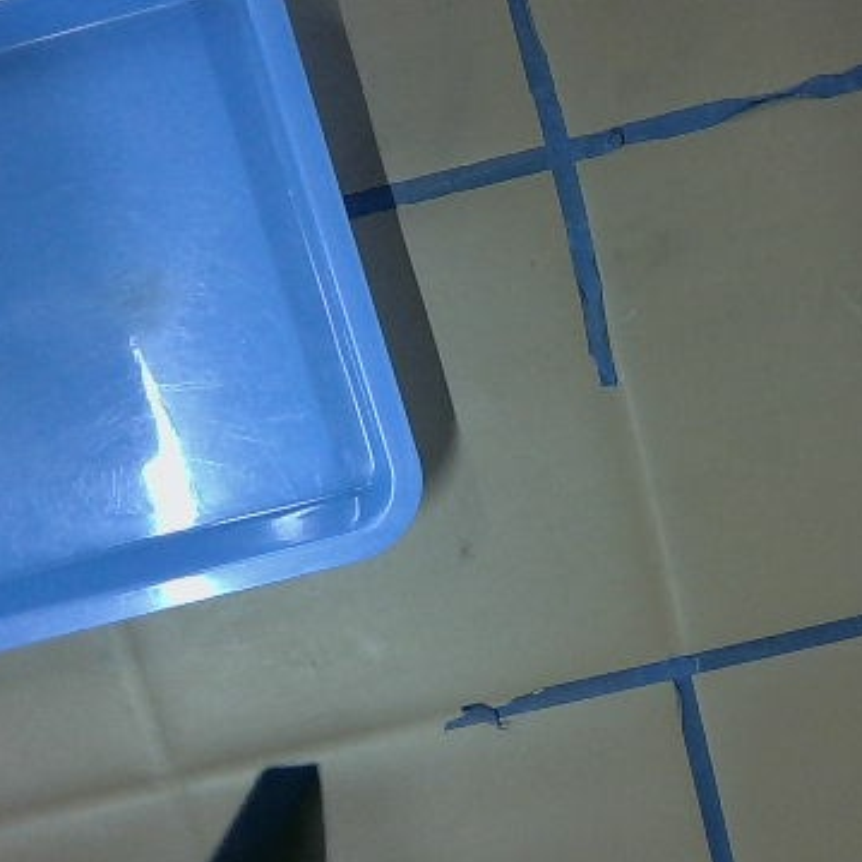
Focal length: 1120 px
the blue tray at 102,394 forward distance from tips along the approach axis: 0.329 m.
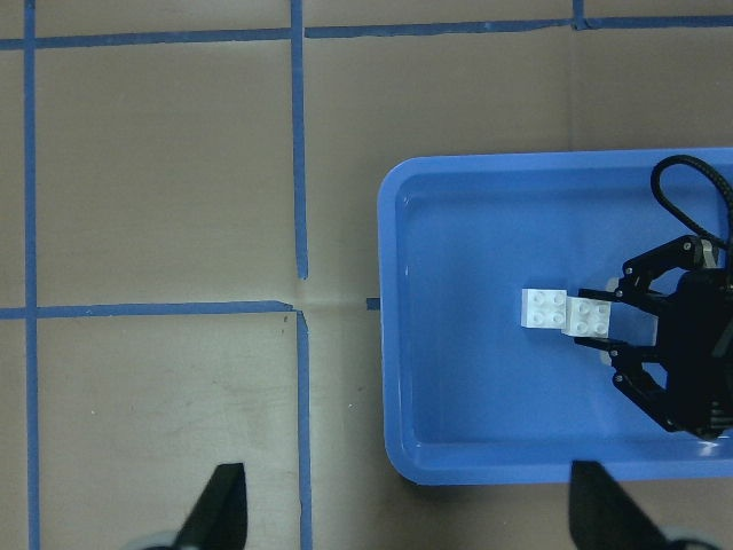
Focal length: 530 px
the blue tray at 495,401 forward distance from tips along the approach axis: 0.290 m.
